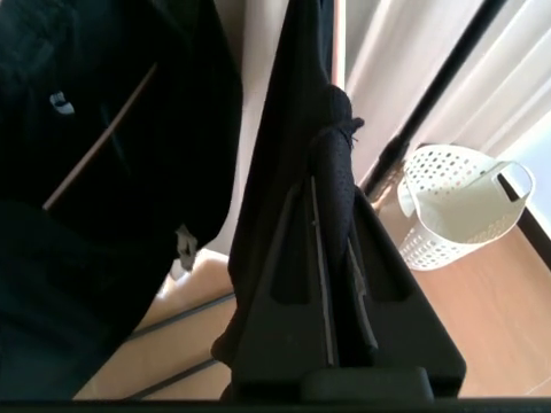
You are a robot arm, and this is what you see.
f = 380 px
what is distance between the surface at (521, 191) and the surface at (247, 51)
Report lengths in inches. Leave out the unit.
42.0
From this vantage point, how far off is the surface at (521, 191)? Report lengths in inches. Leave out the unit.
46.0
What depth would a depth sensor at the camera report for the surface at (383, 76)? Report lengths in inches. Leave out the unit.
30.2
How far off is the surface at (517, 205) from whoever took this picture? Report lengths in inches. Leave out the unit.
45.3
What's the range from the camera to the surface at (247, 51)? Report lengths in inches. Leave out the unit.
21.1
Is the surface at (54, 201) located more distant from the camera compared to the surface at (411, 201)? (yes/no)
no
